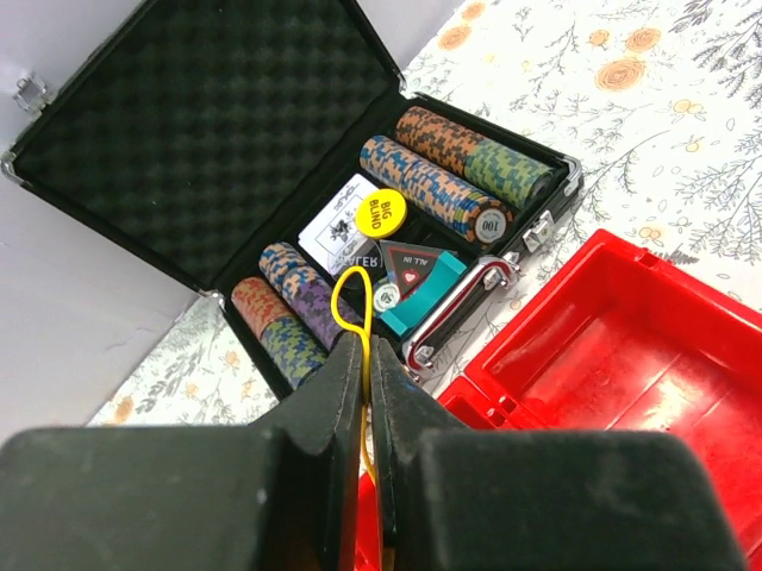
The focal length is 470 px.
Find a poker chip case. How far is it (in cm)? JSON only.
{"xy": [220, 118], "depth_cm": 40.8}
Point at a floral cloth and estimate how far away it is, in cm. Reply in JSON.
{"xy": [641, 88], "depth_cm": 39.0}
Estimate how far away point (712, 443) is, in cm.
26.9
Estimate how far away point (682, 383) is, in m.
0.289
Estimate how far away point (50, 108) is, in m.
0.337
